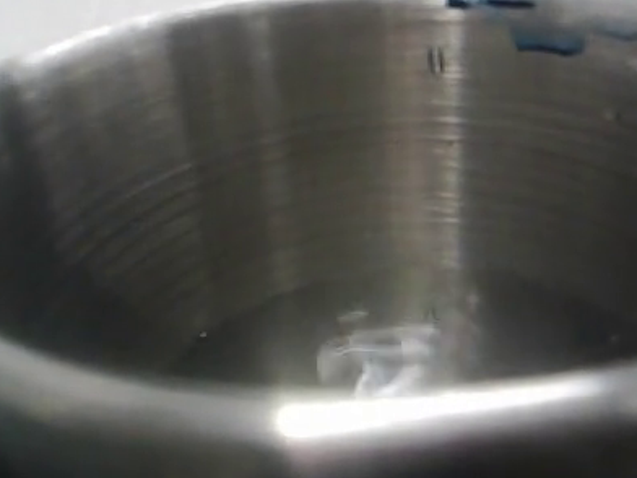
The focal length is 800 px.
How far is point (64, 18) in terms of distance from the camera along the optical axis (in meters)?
0.49

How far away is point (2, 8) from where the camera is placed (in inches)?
17.84

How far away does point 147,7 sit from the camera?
551 mm

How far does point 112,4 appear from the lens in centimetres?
52.3
